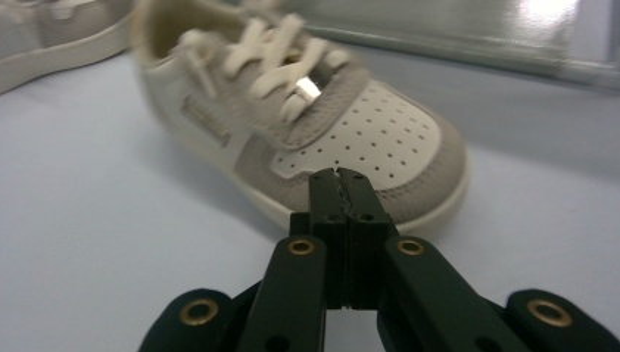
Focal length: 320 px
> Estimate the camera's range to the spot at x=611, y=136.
Approximately 15 cm.
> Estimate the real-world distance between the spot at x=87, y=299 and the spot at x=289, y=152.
Approximately 11 cm.
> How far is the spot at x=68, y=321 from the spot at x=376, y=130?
Approximately 14 cm.
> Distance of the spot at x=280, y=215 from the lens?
Approximately 11 cm.
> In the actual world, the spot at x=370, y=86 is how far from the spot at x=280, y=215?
Approximately 6 cm.
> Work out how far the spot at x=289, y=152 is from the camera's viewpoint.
Approximately 12 cm.
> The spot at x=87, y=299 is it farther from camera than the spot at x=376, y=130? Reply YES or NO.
YES.
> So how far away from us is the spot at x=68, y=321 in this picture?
Approximately 13 cm.
